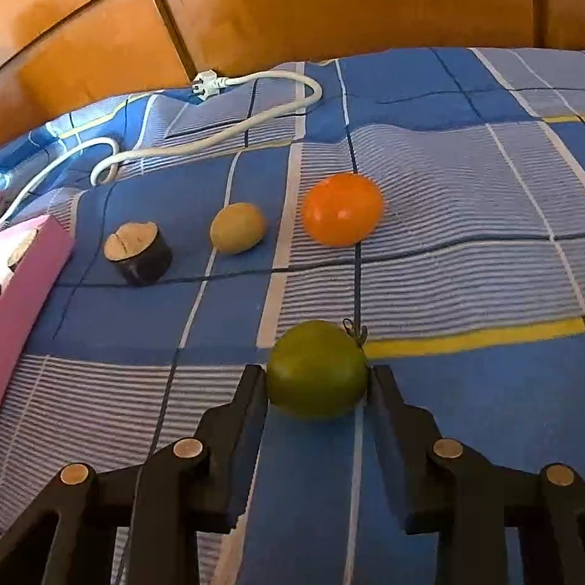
With x growing to the right, is centre_x minus the blue checked cloth at (543, 399)'s x greater than zero? -> No
Would the blue checked cloth at (543, 399) appear on the left or right if this photo were shown unmirrored? -> Right
